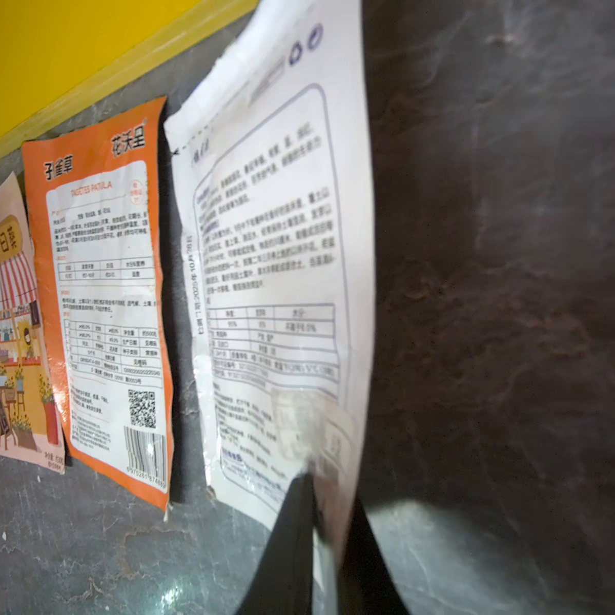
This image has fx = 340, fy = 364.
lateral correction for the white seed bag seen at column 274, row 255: left
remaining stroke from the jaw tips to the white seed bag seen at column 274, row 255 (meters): 0.034
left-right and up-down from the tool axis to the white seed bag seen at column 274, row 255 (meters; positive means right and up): [-0.014, 0.054]
